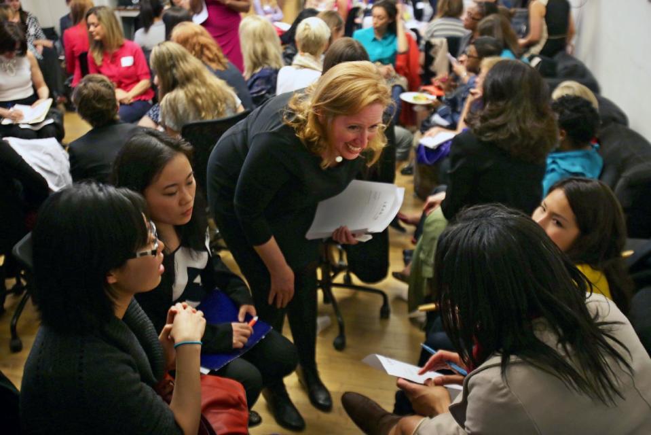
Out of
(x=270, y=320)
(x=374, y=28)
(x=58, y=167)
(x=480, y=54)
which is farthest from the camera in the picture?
(x=374, y=28)

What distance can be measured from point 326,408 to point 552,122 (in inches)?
58.0

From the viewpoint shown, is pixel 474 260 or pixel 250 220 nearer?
pixel 474 260

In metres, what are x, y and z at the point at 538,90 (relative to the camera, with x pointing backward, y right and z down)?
(-2.21, 0.83, -0.49)

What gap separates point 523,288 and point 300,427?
1.46 metres

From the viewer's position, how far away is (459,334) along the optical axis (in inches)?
47.1

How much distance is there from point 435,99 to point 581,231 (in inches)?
102

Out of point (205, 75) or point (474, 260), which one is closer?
point (474, 260)

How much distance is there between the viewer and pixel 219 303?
6.52 feet

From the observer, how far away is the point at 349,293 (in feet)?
10.7

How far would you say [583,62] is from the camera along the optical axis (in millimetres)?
5000

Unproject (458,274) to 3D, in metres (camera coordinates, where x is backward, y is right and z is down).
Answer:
(-1.14, 0.27, 0.12)

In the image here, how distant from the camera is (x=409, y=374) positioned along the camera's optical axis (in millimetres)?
1698

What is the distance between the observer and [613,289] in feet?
5.74

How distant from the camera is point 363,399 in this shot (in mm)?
1900

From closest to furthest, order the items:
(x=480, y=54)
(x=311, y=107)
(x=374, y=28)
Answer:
(x=311, y=107) < (x=480, y=54) < (x=374, y=28)

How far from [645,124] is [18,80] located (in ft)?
13.6

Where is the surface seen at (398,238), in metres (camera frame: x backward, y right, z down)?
(-3.77, 0.48, 0.14)

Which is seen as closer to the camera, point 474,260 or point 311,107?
point 474,260

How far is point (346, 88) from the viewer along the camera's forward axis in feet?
5.42

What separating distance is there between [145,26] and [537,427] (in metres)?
4.98

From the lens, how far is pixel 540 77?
2221 mm

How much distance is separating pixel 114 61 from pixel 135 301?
3412mm
